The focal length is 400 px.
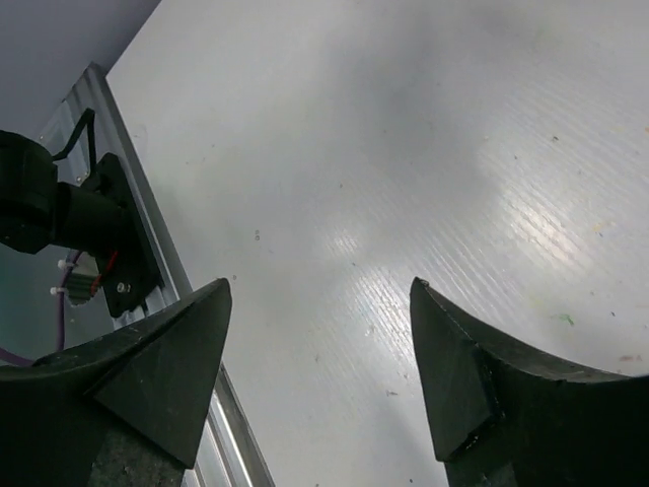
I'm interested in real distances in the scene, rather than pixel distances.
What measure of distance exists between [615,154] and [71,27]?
63.8 centimetres

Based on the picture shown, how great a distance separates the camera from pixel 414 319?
0.461 feet

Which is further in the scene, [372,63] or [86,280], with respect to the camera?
[86,280]

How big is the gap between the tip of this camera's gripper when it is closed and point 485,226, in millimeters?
134

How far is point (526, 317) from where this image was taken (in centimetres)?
21.6

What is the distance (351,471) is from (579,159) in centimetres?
22.8

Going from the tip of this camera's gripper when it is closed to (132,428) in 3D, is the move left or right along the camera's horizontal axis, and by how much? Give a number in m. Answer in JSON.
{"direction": "left", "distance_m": 0.034}

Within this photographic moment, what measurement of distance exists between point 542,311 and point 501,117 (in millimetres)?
121

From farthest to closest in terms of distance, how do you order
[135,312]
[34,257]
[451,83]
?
[34,257] > [135,312] > [451,83]

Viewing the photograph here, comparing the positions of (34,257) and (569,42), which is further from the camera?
(34,257)

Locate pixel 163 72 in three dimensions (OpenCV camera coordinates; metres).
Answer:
(-0.202, -0.201, 0.472)

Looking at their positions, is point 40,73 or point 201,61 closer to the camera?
point 201,61

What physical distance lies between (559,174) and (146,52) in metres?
0.506

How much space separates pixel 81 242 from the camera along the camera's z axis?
0.383 meters

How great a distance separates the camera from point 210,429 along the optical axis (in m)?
0.309

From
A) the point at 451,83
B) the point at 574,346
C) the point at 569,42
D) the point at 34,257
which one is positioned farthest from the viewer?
the point at 34,257

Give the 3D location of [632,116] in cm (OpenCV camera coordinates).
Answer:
(16.1, -6.7, 21.1)

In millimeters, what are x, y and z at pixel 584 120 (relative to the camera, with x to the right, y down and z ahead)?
(142, -68, 223)

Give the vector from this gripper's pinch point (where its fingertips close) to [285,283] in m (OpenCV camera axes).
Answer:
(-0.031, 0.014, 0.157)

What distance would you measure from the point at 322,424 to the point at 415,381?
0.234 feet

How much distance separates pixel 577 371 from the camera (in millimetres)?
68

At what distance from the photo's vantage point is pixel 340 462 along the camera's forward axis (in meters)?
0.251

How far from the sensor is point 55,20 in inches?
20.20

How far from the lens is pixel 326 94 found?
33.0 centimetres

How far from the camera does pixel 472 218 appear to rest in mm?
243

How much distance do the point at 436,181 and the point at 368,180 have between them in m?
0.051

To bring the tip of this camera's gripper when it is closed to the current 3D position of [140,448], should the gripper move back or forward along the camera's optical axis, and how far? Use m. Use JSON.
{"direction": "back", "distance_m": 0.067}
